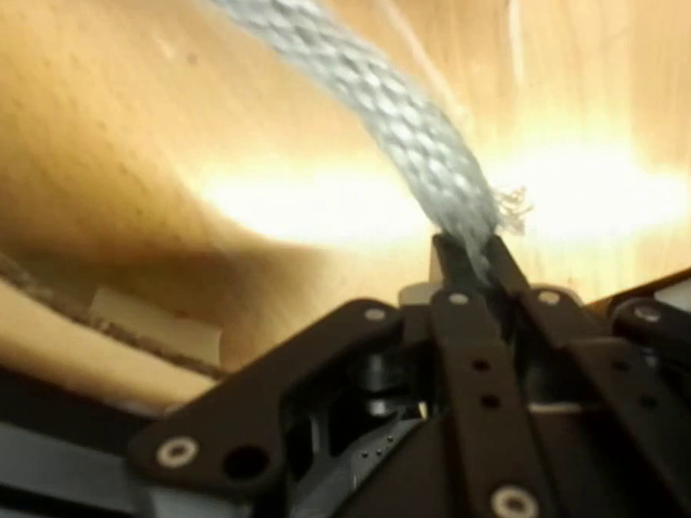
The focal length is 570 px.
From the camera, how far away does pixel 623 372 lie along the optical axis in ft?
0.299

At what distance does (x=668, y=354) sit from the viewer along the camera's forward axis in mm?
111

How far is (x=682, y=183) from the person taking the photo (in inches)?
9.83

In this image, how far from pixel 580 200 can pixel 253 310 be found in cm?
15.4

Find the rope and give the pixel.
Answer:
(398, 114)

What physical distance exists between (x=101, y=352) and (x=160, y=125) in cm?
8.6

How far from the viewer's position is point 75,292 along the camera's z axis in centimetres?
24.1

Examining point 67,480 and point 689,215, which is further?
point 689,215

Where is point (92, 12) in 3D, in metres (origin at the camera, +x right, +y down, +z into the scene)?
(-0.082, -0.080, 0.187)

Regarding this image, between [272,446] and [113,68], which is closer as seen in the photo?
[272,446]

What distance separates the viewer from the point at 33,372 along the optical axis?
0.672 ft

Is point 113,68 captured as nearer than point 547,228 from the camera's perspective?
Yes

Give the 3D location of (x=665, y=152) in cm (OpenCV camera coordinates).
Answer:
(13.8, -4.6, 24.0)

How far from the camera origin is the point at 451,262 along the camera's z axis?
0.489ft

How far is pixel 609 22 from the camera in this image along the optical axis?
20.8 cm

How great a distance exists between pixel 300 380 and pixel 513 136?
0.166 m

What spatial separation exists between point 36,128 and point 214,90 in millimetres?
64

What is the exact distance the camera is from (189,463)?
0.080 meters
